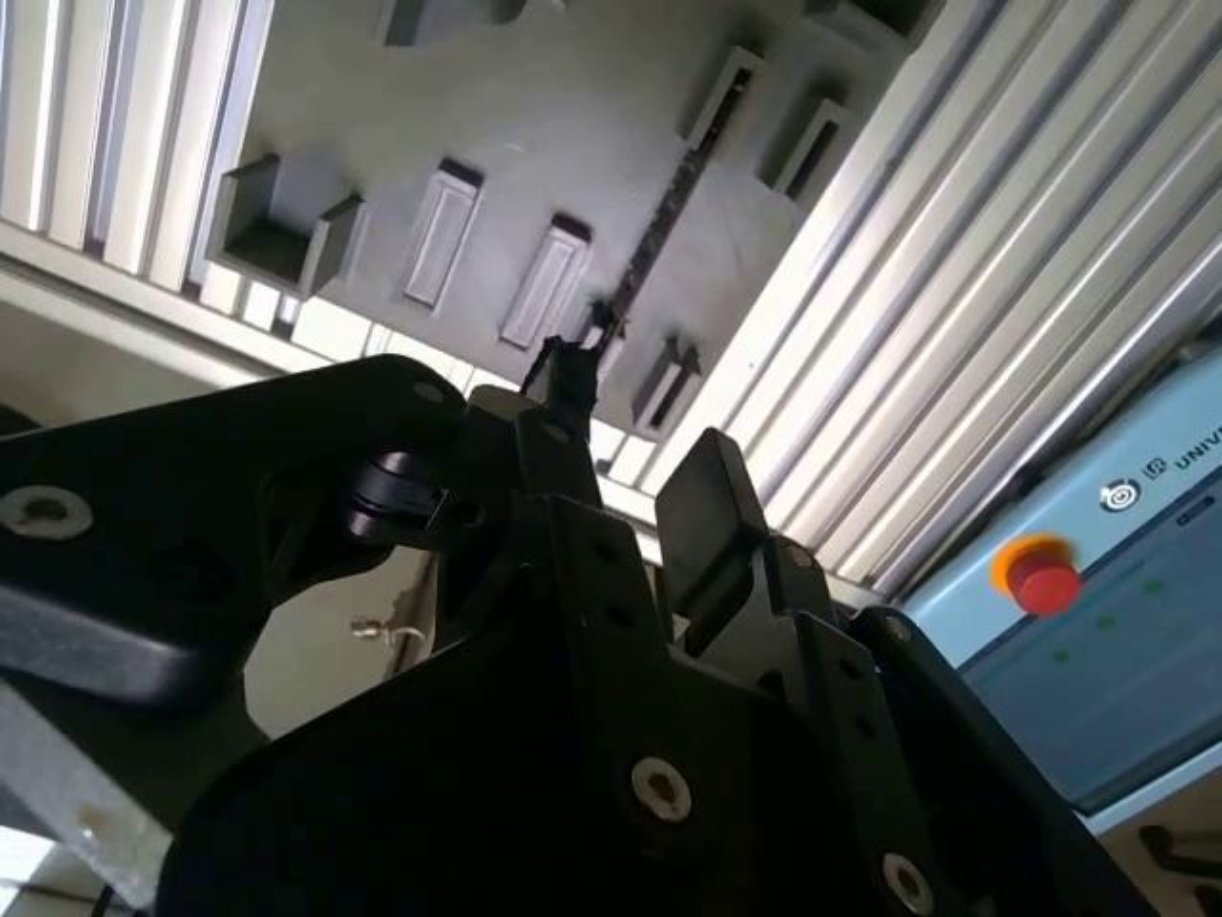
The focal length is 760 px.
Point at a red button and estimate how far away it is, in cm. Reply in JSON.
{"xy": [1045, 583], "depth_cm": 33.7}
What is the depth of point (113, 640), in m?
0.061
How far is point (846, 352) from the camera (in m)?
0.336
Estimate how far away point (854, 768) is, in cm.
7.5
